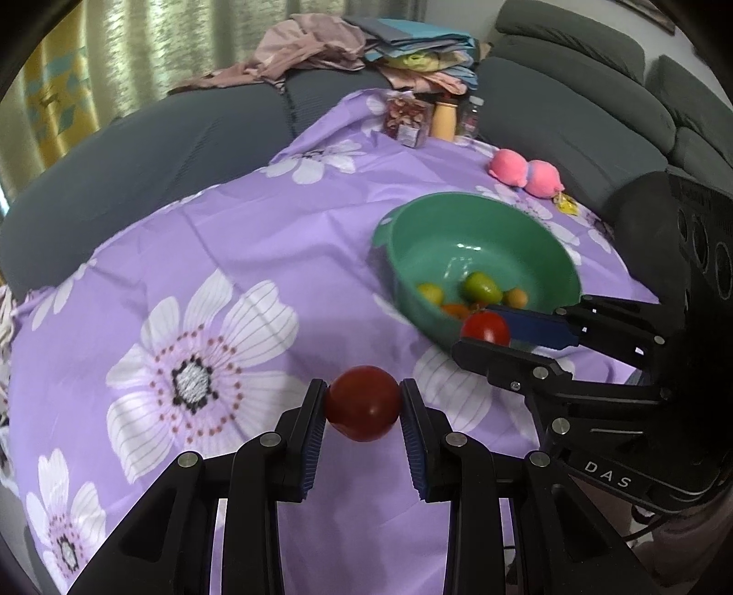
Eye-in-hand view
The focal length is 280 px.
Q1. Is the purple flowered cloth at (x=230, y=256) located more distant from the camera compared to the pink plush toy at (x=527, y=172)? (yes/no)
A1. No.

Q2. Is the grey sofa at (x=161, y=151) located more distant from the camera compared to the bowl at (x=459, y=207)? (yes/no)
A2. Yes.

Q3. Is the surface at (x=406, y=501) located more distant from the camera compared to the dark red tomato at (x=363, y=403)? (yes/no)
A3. Yes.

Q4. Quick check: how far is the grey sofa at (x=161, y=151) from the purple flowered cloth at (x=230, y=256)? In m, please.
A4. About 0.319 m.

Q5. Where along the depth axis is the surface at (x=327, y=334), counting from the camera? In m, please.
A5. Approximately 0.250 m.

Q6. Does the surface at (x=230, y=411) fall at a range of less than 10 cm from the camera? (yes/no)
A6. No.

